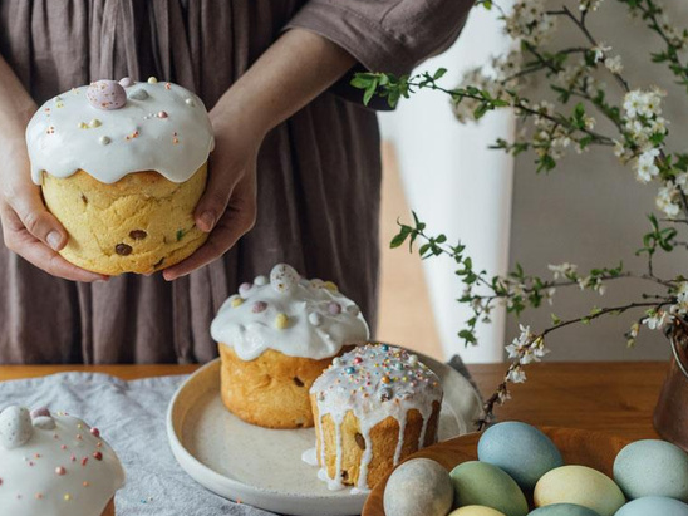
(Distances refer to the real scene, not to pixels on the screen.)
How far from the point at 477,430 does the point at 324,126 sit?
48 cm

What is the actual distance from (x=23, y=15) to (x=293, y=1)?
0.35 meters

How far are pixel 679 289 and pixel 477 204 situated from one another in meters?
0.77

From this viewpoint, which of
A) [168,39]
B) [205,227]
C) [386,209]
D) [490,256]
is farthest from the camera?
[386,209]

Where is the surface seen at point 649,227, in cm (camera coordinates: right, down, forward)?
(44, -4, 141)

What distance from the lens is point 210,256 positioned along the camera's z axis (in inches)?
42.6

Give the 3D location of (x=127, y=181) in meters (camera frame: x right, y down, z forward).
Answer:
(-0.21, -0.08, 0.96)

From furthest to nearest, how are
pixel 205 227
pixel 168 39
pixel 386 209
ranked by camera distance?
pixel 386 209, pixel 168 39, pixel 205 227

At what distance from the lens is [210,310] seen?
53.1 inches

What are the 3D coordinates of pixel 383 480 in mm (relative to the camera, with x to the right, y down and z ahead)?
(37, 209, 913)

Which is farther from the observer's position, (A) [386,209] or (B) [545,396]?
(A) [386,209]

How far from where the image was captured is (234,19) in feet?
4.09

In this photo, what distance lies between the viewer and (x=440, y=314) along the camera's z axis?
3.07 m

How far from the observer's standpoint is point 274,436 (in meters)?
1.20

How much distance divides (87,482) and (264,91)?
51 cm

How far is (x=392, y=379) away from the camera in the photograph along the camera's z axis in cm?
108

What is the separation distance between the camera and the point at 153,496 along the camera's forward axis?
1067 millimetres

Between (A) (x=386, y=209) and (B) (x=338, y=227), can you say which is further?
(A) (x=386, y=209)

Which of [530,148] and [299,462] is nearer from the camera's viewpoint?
[299,462]

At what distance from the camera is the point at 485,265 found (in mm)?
1690

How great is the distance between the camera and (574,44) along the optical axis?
134cm

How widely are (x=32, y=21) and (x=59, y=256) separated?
0.37m

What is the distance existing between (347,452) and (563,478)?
10.3 inches
